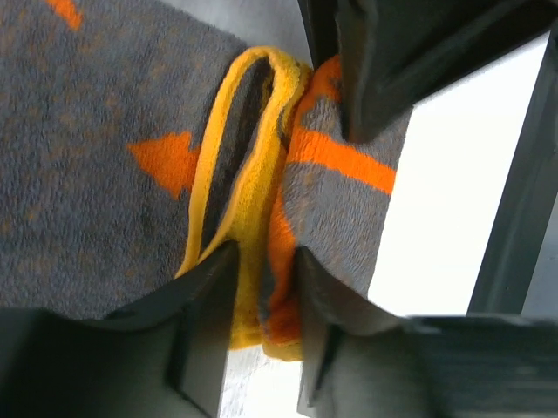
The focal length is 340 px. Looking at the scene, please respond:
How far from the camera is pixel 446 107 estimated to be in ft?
0.77

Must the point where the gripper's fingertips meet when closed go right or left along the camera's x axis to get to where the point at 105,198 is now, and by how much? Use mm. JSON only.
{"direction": "left", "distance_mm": 56}

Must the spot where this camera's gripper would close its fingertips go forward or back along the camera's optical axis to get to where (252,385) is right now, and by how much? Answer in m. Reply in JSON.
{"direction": "forward", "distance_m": 0.029}

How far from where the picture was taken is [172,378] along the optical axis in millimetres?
62

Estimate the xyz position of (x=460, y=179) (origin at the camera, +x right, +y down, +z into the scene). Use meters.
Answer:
(0.142, -0.026, 0.263)

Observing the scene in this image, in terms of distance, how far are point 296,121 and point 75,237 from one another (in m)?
0.09

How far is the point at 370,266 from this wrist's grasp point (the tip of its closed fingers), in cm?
5.6

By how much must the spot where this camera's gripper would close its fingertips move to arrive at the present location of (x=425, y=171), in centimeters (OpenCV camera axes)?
(10.7, -4.6, 8.4)

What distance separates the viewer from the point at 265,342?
0.14 metres

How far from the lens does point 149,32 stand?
120 mm

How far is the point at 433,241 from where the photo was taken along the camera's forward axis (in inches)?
10.10

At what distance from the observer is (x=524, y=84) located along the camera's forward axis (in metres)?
0.30

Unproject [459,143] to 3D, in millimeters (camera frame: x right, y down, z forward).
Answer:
(134, -52, 252)

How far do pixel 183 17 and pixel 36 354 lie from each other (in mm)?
127

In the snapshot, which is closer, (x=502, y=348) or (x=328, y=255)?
(x=502, y=348)

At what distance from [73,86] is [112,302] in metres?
0.08

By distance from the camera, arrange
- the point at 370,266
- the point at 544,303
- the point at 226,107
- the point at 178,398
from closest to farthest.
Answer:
the point at 178,398, the point at 226,107, the point at 370,266, the point at 544,303

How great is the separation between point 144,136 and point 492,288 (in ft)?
1.15

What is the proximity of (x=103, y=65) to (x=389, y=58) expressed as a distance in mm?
93

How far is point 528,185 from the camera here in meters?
0.34

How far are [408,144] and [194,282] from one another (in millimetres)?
172

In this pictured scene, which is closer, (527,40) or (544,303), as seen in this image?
(527,40)

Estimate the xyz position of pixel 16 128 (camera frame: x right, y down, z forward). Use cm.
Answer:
(-8.0, -2.6, 10.4)

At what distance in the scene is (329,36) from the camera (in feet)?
0.43

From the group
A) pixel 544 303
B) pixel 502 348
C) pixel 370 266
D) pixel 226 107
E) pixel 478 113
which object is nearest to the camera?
pixel 502 348

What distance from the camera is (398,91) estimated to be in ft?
0.39

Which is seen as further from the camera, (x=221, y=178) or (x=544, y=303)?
(x=544, y=303)
